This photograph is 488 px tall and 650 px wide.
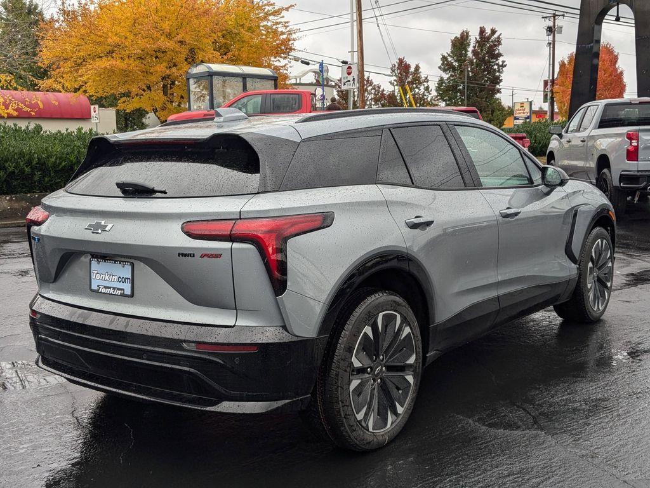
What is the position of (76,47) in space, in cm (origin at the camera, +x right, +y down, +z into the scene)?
(-895, -707, 2564)

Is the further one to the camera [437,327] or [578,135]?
[578,135]

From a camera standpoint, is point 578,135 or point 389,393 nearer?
point 389,393

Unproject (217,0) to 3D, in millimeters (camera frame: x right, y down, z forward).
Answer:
(-4348, -9837, 28781)

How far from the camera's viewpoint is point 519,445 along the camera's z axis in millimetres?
3719

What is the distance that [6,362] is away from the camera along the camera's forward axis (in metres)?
5.20

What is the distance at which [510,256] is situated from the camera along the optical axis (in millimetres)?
4699

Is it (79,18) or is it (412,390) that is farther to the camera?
(79,18)

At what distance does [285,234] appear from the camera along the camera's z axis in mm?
3174

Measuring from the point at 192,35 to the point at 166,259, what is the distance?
80.8 ft

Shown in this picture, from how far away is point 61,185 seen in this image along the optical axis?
15.9 m

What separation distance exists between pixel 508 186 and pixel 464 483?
226cm

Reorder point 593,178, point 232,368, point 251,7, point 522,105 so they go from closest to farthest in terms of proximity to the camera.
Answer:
point 232,368 < point 593,178 < point 251,7 < point 522,105

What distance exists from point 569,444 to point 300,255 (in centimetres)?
178

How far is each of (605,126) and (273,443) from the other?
12056mm

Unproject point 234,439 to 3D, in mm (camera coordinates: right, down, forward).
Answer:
(-487, 1051, 3834)

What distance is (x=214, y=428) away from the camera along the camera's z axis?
13.1 feet

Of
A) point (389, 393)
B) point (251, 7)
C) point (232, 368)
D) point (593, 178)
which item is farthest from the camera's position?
point (251, 7)

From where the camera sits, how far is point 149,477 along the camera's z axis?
340cm

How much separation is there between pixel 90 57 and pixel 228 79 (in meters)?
6.47

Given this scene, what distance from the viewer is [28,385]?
473 cm

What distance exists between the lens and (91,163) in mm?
4062

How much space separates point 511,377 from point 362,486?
182 centimetres
